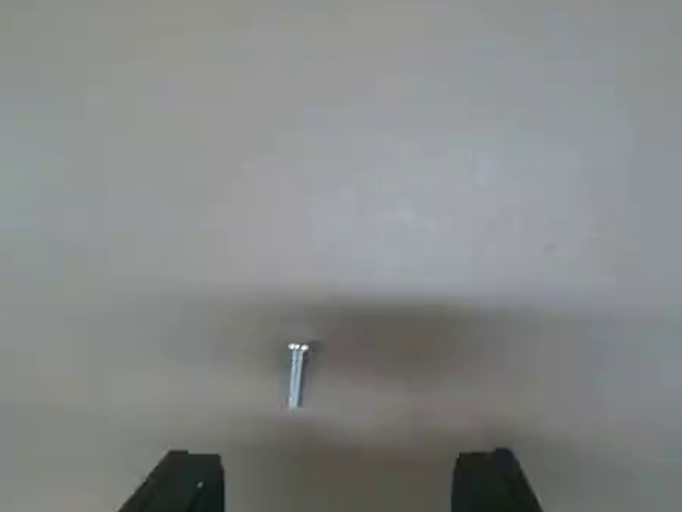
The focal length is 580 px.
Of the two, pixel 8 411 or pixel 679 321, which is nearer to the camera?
pixel 679 321

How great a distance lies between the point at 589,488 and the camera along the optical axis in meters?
0.225

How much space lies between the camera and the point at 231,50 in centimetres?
24.6

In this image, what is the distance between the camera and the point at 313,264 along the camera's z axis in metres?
0.241

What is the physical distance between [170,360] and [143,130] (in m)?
0.097

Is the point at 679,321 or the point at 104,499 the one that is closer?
the point at 679,321

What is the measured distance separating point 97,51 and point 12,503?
19.8 centimetres

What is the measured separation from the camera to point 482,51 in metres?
0.233

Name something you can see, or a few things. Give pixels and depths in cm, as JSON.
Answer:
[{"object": "screw", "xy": [297, 375], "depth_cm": 24.1}, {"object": "bare table", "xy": [375, 97], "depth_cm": 23.8}]

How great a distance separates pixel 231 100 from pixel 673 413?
22.0 cm

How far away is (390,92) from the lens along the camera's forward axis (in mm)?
238

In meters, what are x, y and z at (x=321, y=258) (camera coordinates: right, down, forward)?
(-0.008, 0.001, 0.240)

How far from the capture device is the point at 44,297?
0.839 ft

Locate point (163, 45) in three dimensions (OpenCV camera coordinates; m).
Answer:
(-0.073, -0.087, 0.250)

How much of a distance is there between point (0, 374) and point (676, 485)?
28.8 centimetres

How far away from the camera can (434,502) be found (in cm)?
23.3

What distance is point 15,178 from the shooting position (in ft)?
0.846
